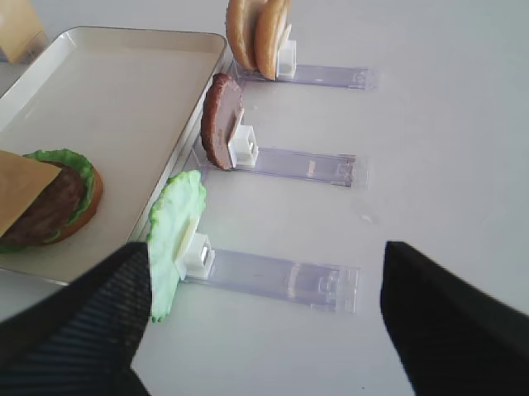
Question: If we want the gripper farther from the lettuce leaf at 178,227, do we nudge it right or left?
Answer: right

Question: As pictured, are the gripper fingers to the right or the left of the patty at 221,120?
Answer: right

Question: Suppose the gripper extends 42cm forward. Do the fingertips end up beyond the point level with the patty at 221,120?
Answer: yes

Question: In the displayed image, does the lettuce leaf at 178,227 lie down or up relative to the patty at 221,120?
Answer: down

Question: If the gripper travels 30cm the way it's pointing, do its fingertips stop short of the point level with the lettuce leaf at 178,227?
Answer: no

